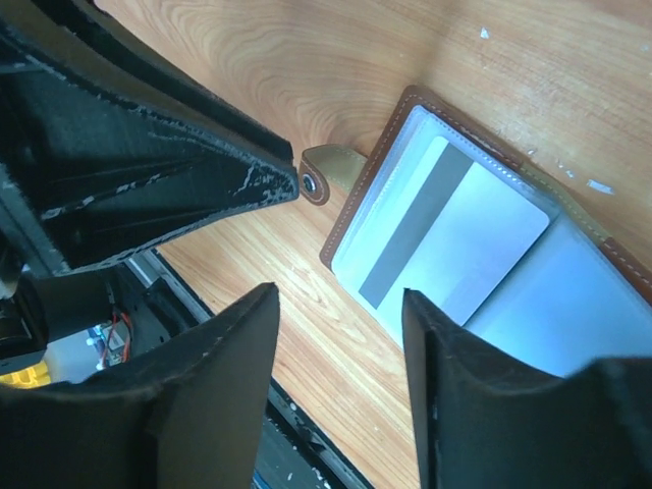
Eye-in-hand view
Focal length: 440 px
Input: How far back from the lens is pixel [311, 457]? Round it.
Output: around 30 cm
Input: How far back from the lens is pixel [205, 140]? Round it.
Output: around 14 cm
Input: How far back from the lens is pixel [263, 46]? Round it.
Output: around 23 cm
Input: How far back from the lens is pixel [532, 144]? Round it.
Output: around 16 cm
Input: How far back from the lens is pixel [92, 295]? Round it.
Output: around 38 cm
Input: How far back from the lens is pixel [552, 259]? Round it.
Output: around 15 cm
